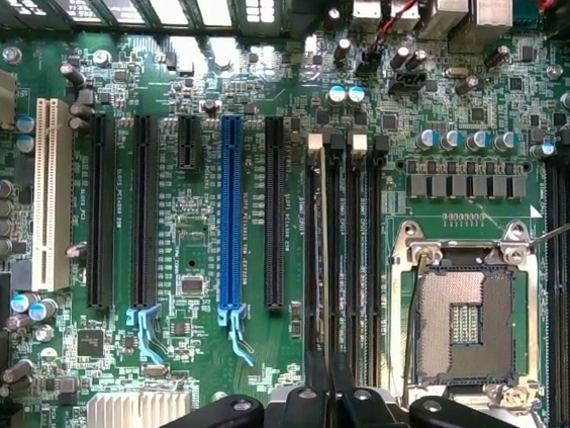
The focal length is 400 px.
The spot at pixel 202,376 lies at a distance from the motherboard at 195,260 of about six centimetres.
The camera is separated from the CPU socket at 467,318 by twenty centimetres.
From the viewpoint of this photo, the spot at pixel 352,141 is eighteen centimetres away.
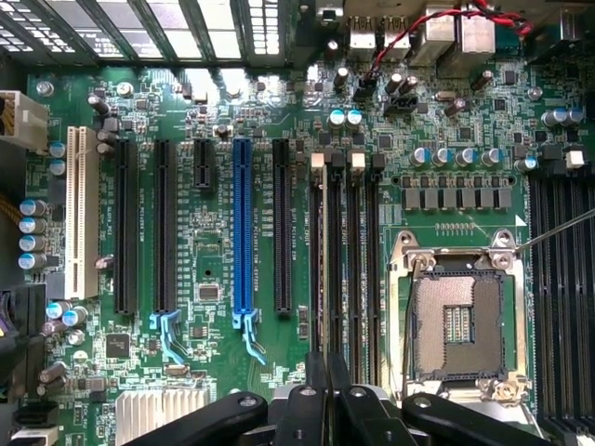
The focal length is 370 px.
The empty CPU socket at 457,321 lies at a distance from the spot at pixel 542,412 of about seven centimetres.
The camera is separated from the empty CPU socket at 457,321 by twenty centimetres.
From the viewpoint of this photo, the spot at pixel 583,120 is twenty-one centimetres away.
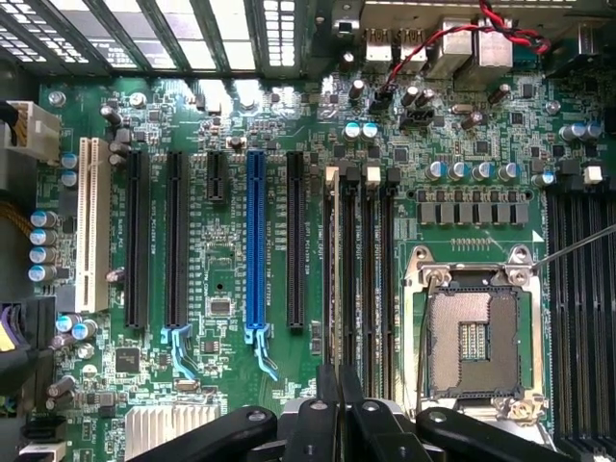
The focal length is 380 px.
The spot at pixel 419,397 lies at a distance from the cpu socket at 472,337 of about four centimetres.
The camera is separated from the cpu socket at 472,337 by twenty centimetres.
From the viewpoint of this photo, the spot at pixel 419,143 is twenty-one centimetres away.
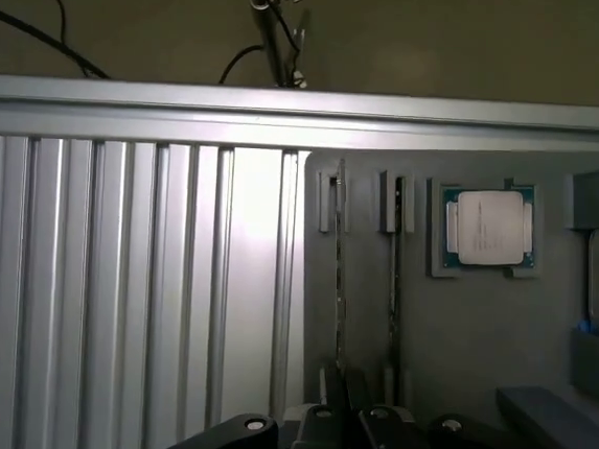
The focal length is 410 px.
The grey holder tray at 467,337 lies at a distance from the processor chip at 488,228 of about seven centimetres.
The camera is separated from the spot at pixel 143,420 by twenty-five centimetres.
From the viewpoint of this photo, the ribbed aluminium table at 134,286 is twenty-five centimetres away.
